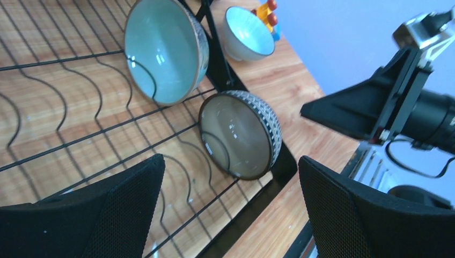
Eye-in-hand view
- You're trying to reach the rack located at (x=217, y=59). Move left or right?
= left
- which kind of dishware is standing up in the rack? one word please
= bowls
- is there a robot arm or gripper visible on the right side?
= yes, there's a black mechanical gripper on the right.
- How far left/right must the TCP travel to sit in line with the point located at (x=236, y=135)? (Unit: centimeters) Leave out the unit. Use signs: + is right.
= 0.6
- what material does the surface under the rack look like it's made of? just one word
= wood
